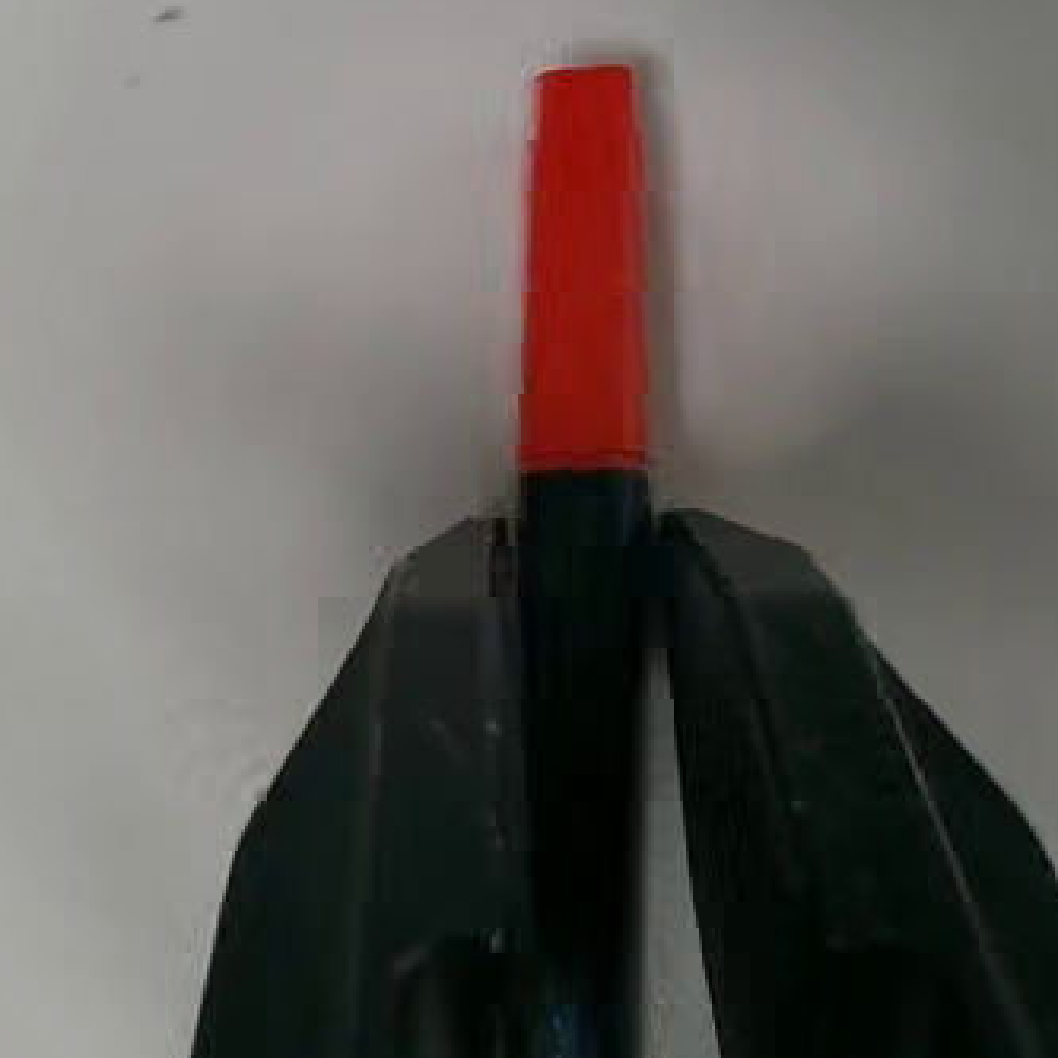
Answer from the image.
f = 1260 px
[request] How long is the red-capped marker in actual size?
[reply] Roughly 1.4 inches at its longest.
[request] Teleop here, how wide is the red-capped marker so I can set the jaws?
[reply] It measures about 0.4 inches.
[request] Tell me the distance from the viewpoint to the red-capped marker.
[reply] Close to 4.0 inches.
